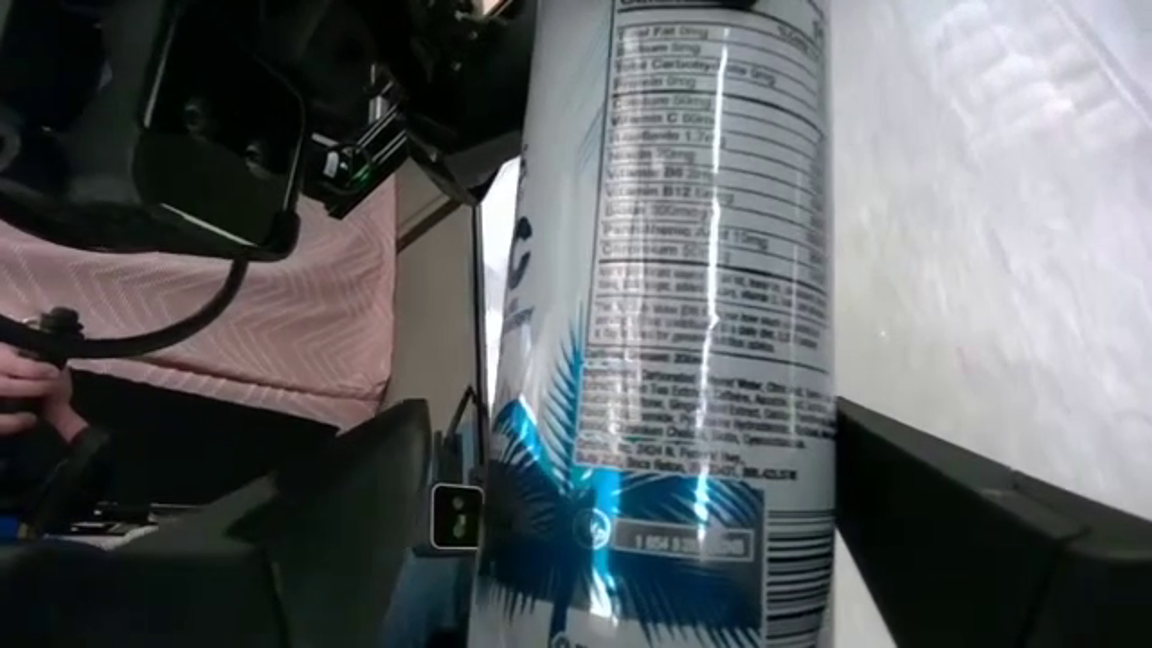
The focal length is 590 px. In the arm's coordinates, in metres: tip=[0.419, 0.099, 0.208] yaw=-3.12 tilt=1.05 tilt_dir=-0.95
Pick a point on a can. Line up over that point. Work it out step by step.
Can: pixel (675, 324)
Where the gripper would land: (624, 423)
Gap right in the image ~ 0.028 m
Gap up in the image ~ 0.003 m
Image right, in the arm's axes = (cos(yaw), sin(yaw)) = (cos(-3.12), sin(-3.12)) = (-1.000, -0.022)
Image up, in the arm's axes = (-sin(yaw), cos(yaw)) = (0.022, -1.000)
Move = gap right * image right + gap up * image up = 0.028 * (-1.000, -0.022) + 0.003 * (0.022, -1.000) = (-0.028, -0.004) m
New position = tip + move = (0.419, 0.099) + (-0.028, -0.004) = (0.391, 0.095) m
Distance to move = sqrt((-0.028)**2 + (-0.004)**2) = 0.028 m
Lined up to begin with (within 0.02 m)? 0.028 >= 0.02, so no
